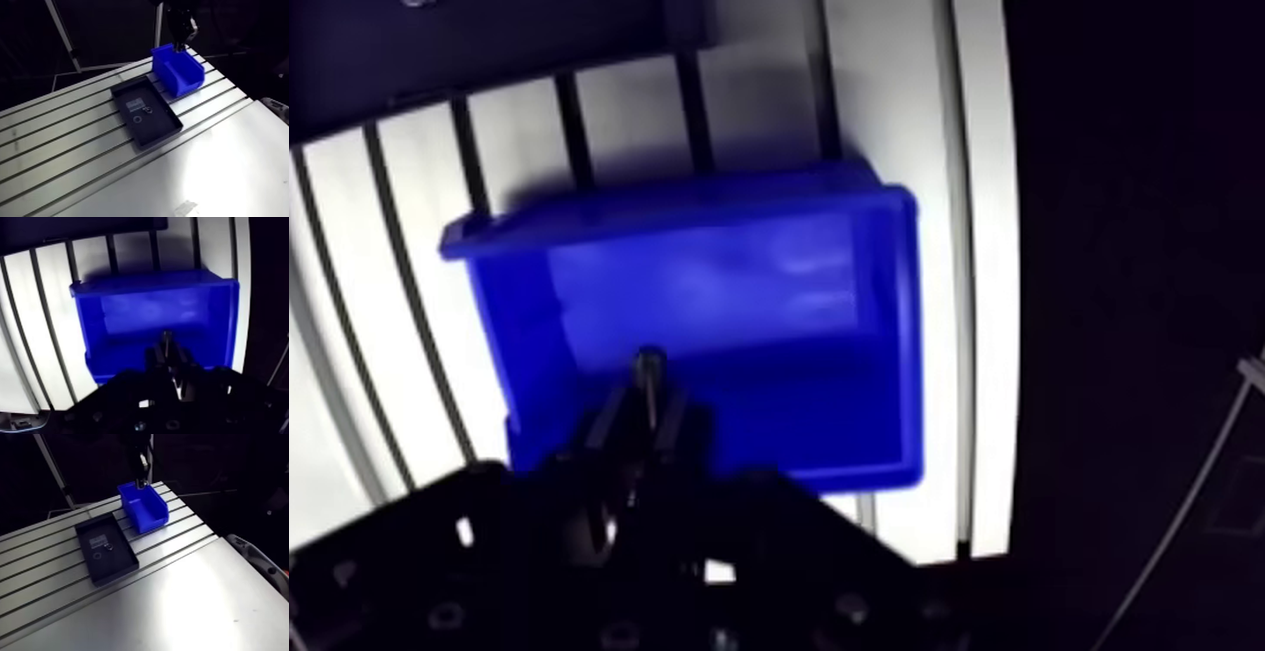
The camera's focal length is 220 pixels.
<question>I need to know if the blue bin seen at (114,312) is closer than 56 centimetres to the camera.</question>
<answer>Yes.</answer>
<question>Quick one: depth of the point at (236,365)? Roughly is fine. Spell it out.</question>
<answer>Thirty-two centimetres.</answer>
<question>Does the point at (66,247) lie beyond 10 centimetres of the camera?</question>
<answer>Yes.</answer>
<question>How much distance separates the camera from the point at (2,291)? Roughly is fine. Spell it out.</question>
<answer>Twenty-six centimetres.</answer>
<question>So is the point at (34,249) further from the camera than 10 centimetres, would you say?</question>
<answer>Yes.</answer>
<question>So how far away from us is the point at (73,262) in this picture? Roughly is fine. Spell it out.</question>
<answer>Twenty-six centimetres.</answer>
